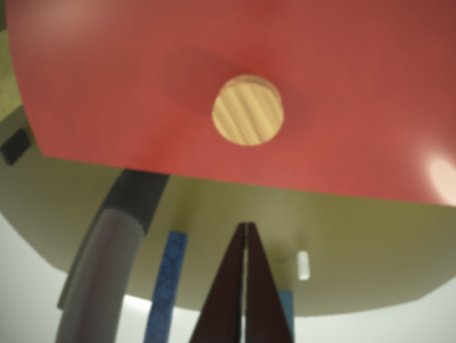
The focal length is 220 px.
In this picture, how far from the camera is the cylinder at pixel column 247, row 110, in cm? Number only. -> 17.6
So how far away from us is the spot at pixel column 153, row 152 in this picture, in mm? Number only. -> 249
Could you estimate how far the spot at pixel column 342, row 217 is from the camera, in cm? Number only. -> 130.2
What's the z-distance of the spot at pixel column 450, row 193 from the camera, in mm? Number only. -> 229
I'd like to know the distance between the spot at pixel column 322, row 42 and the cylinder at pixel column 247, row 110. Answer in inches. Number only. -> 3.4
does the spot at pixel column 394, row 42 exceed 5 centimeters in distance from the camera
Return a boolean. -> true
